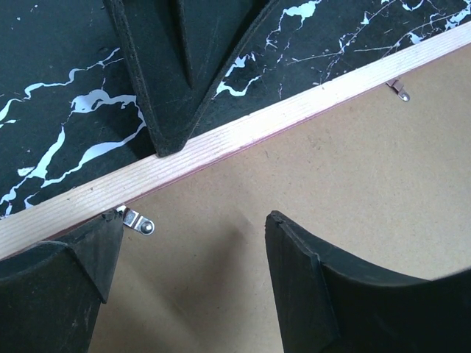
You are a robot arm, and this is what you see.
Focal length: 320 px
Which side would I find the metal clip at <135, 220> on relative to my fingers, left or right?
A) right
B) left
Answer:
B
